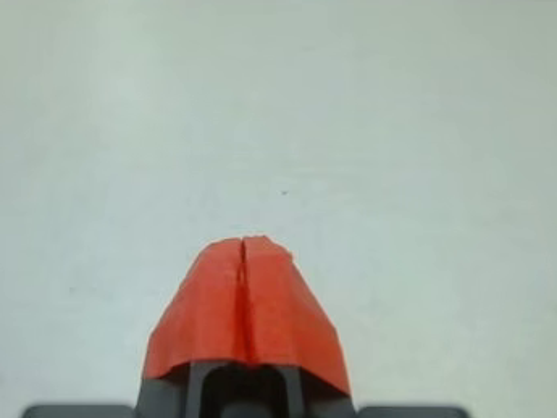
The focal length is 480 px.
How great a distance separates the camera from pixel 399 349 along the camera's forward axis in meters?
0.175

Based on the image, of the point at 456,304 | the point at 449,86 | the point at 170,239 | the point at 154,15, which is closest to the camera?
the point at 456,304

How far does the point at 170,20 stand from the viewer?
1.656 feet

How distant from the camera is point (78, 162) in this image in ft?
0.922

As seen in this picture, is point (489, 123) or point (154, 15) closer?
point (489, 123)

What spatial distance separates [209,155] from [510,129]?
18.5cm

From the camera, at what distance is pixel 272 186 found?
263 mm

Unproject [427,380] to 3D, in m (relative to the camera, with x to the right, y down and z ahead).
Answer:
(0.052, 0.059, 0.164)

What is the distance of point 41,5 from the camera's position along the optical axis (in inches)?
21.90

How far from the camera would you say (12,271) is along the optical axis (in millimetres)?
203

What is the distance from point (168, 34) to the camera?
466mm

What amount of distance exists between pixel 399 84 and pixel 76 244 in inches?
10.18

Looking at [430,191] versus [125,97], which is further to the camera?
[125,97]

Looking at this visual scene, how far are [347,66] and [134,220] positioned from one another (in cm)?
23.5

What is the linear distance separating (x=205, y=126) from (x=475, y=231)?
0.174 metres

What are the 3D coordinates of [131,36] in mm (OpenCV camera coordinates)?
(-135, -155, 463)

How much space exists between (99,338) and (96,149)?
15.3cm

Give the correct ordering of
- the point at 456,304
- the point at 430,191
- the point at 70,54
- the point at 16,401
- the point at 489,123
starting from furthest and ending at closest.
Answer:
the point at 70,54 → the point at 489,123 → the point at 430,191 → the point at 456,304 → the point at 16,401

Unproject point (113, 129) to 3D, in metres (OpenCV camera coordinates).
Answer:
(-0.106, -0.050, 0.315)

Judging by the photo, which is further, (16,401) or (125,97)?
(125,97)

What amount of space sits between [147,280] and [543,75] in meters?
0.335

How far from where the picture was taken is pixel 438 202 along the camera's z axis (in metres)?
0.253

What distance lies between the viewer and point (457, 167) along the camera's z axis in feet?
0.923
